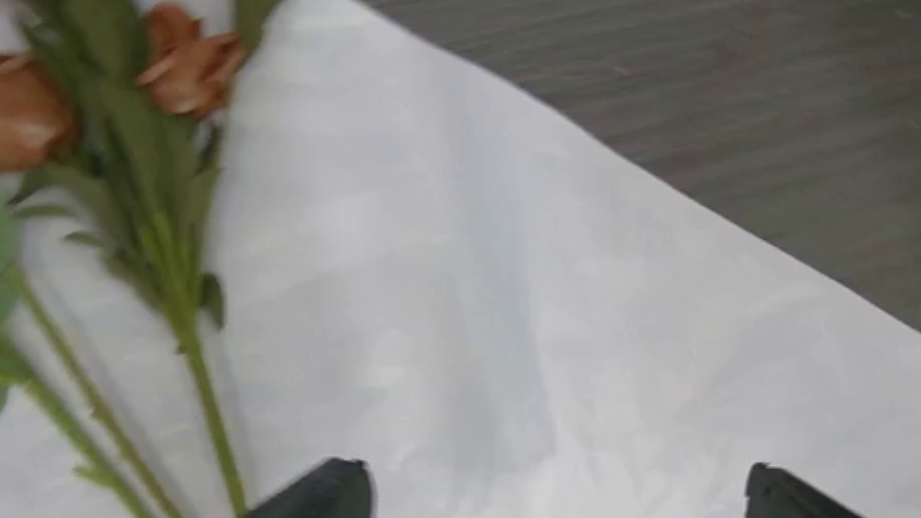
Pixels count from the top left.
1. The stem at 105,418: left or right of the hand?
left
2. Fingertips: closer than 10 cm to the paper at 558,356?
no
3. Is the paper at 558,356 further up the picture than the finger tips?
yes
